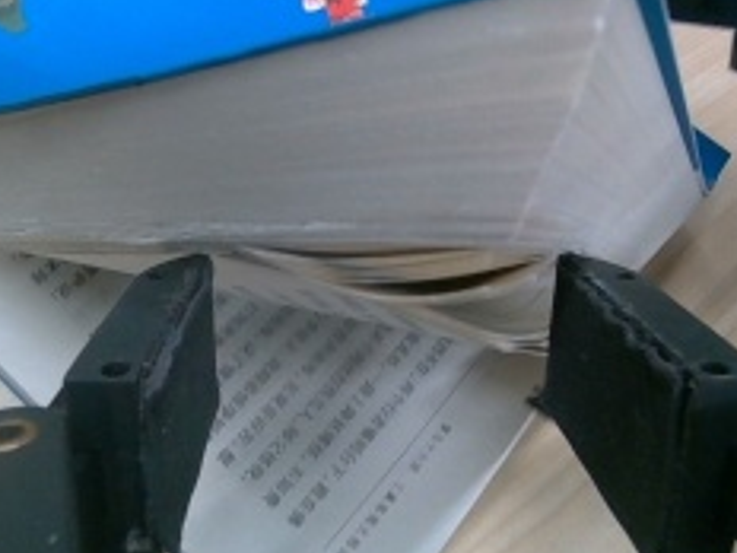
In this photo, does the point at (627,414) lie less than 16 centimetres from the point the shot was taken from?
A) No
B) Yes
B) Yes
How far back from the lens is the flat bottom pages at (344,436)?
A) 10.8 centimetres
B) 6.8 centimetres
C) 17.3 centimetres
C) 17.3 centimetres
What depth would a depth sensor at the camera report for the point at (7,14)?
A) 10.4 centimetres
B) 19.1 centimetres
B) 19.1 centimetres
